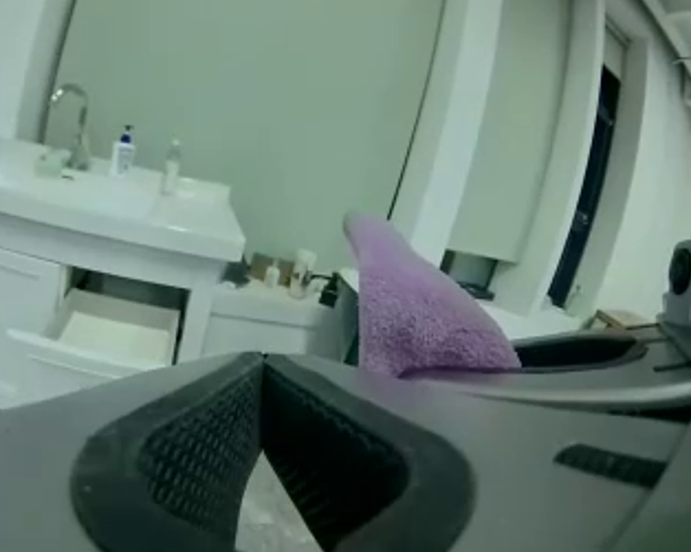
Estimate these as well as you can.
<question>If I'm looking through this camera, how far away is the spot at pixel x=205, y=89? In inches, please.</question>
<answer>about 38.9in</answer>
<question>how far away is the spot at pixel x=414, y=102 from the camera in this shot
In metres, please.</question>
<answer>about 1.366m</answer>
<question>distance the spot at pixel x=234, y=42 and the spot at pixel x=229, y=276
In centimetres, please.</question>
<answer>about 88.9cm</answer>
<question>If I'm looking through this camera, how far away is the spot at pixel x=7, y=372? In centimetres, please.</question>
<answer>about 55.1cm</answer>
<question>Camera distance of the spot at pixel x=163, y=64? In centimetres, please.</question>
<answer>about 88.7cm</answer>
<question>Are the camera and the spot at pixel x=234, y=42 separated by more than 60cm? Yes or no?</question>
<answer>yes</answer>
